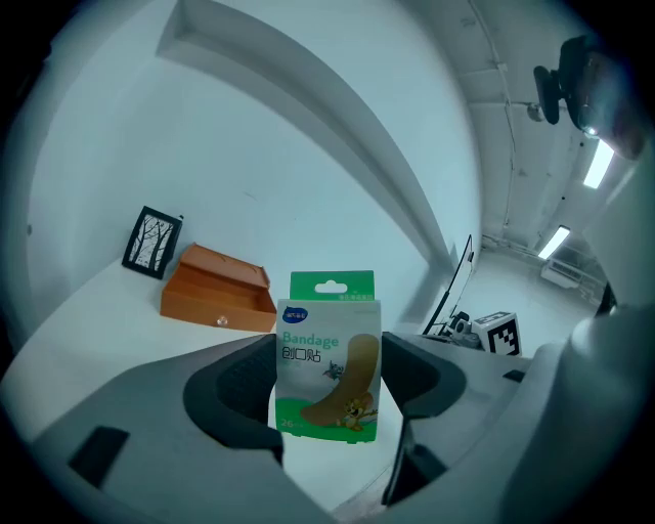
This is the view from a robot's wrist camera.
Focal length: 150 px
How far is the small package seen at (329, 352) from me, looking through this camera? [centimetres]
about 9.0cm
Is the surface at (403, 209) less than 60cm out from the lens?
nope
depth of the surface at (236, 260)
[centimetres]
about 53.3cm
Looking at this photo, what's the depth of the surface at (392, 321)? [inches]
about 59.9in
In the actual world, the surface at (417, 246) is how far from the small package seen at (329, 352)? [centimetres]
about 148.9cm
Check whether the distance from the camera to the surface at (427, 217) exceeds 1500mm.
nope
